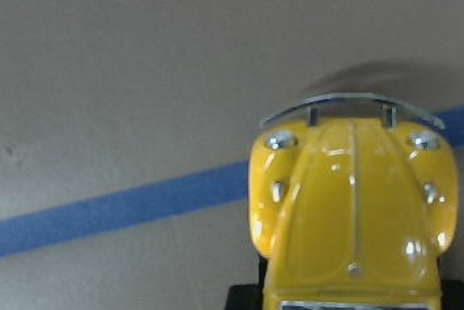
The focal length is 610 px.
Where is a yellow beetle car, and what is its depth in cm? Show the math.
Pixel: (353, 187)
Edges: (260, 255), (441, 255)
Span in pixels = 441 - 260 = 181 px
Actual span ≈ 4.0 cm
Depth = focal length * actual span / span in pixels = 610 * 4.0 / 181 = 13.5 cm
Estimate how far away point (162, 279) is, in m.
0.170
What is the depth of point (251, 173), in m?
0.141
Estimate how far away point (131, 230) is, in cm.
17.0
